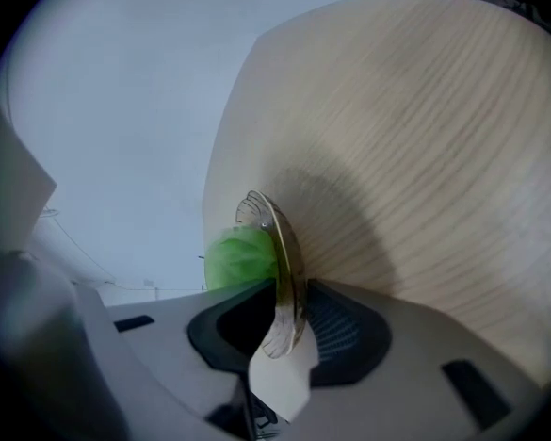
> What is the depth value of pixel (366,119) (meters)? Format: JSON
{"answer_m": 0.061}
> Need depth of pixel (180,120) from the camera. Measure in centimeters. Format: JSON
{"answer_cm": 48.9}
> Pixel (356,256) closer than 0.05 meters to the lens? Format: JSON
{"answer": false}
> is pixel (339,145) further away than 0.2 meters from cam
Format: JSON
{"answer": false}
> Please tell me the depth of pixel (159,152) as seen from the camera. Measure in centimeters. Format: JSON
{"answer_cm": 56.6}
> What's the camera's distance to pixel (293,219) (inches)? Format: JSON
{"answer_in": 4.5}
